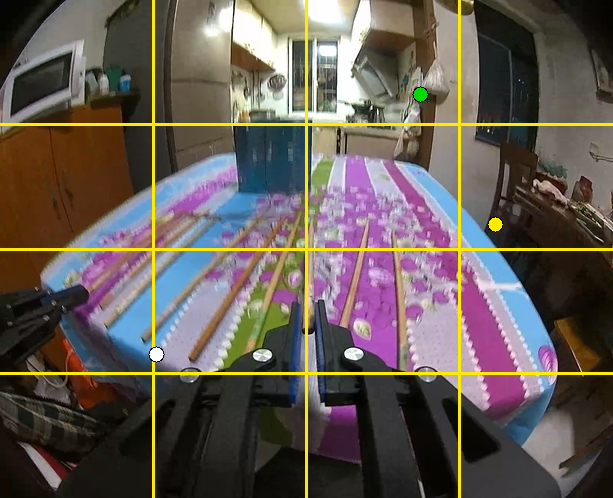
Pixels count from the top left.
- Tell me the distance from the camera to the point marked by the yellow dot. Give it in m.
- 1.43 m.
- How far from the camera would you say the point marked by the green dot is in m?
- 1.17 m.
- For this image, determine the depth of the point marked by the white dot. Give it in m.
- 0.15 m.
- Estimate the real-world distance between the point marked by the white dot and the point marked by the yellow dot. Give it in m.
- 2.09 m.
